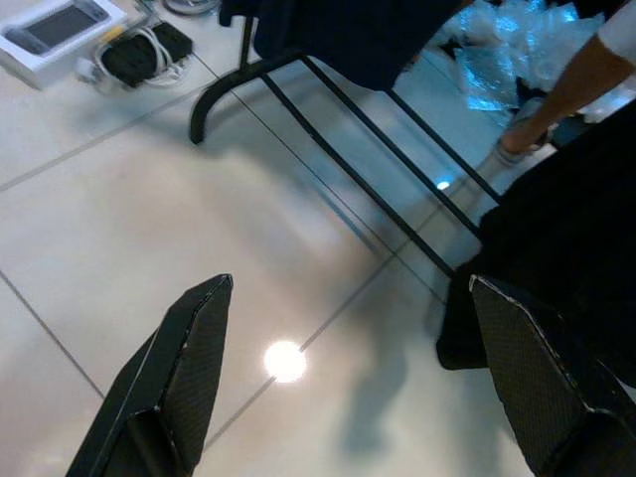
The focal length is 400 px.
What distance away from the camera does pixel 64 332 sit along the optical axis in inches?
25.23

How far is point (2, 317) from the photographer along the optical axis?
626 millimetres

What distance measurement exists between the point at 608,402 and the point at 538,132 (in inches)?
42.91

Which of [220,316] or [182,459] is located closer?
[182,459]

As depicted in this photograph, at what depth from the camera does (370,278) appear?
0.845 metres

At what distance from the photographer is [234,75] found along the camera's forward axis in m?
0.772

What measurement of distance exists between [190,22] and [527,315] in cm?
107.2

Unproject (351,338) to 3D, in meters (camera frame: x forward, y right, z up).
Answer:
(0.788, 0.064, -0.203)

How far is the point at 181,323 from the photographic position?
0.084 meters

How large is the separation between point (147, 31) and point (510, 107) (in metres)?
0.975

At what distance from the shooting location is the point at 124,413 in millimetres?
67

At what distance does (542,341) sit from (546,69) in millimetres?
1330

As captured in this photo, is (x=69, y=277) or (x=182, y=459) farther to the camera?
(x=69, y=277)

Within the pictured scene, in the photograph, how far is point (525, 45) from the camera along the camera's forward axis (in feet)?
3.803

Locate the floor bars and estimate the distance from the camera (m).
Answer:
(395, 148), 0.915 m

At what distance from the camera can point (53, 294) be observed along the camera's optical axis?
65.9 cm

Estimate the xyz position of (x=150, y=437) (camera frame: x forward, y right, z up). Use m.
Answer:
(0.069, -0.029, -0.035)

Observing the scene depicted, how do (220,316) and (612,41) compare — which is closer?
(220,316)
